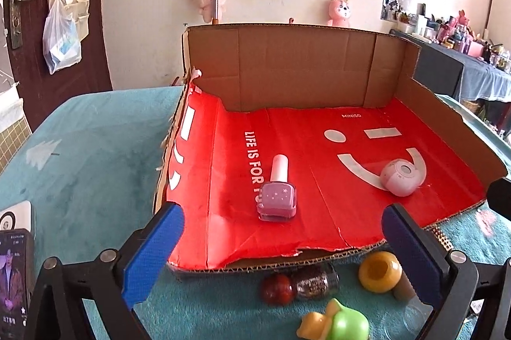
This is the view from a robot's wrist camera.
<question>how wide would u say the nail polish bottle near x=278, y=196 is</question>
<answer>3.1 cm</answer>
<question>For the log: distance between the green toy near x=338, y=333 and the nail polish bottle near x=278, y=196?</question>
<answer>13.1 cm</answer>
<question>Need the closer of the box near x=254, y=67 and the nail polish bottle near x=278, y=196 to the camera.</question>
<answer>the nail polish bottle</answer>
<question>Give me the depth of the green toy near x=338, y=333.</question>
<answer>10.8 cm</answer>
